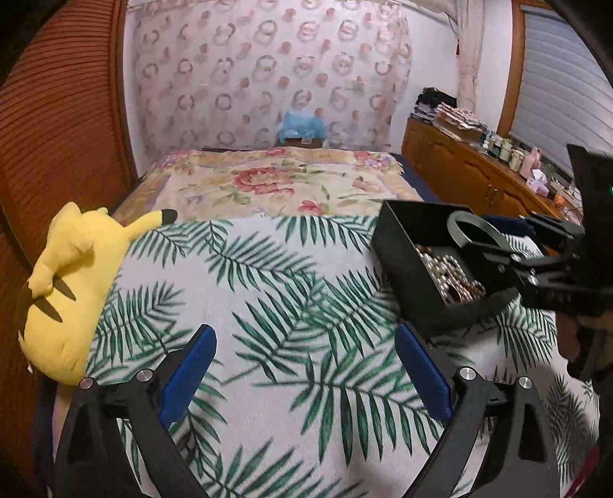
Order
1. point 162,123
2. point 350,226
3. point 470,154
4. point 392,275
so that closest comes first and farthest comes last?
1. point 392,275
2. point 350,226
3. point 470,154
4. point 162,123

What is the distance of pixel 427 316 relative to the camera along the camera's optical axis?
0.159 m

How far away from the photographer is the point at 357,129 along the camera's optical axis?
1786 mm

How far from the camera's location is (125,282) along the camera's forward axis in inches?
7.56

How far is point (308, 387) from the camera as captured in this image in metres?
0.149

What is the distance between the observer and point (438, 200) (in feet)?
3.348

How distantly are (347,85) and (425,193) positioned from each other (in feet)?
4.005

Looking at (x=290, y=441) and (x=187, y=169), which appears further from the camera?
(x=187, y=169)

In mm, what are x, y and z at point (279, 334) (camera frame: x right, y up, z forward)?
(-21, -57, 177)

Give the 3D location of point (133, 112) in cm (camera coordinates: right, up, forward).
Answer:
(-145.5, 125.2, 128.4)

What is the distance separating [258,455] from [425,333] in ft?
0.506

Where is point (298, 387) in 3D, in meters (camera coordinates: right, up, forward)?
(-0.005, -0.088, 0.148)

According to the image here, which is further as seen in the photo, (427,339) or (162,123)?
(162,123)

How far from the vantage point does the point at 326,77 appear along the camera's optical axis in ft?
4.828

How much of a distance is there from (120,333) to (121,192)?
3.390ft

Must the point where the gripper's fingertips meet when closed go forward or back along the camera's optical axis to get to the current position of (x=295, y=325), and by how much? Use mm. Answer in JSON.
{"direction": "forward", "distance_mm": 53}

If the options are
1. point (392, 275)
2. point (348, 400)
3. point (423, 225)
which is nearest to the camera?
point (348, 400)

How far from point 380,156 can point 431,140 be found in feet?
2.354

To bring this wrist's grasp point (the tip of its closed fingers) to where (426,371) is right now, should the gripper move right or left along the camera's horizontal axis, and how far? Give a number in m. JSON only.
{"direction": "right", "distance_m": 0.048}

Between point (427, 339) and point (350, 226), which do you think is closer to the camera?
point (427, 339)

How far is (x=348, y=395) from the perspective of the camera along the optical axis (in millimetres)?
146

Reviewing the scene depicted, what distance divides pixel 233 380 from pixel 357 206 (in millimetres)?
810

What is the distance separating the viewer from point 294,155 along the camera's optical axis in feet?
3.862

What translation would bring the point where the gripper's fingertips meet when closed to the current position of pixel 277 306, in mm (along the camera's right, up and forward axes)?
(-24, -3, 65)

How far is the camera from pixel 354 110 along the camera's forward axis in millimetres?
1673

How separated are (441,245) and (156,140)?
2.188 m

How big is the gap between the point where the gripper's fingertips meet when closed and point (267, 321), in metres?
0.063
